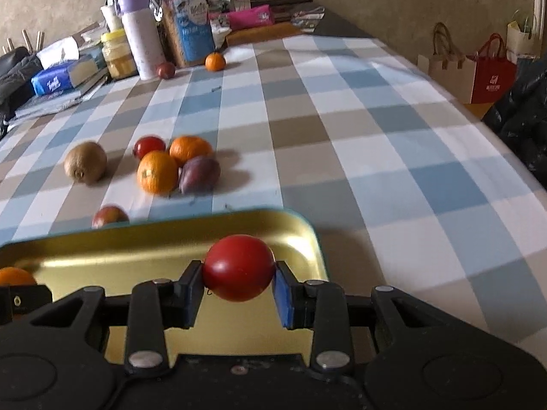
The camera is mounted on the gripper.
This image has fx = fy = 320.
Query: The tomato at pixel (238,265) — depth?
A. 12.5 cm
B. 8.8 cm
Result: A
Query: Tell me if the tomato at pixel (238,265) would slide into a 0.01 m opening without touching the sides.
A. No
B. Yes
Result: A
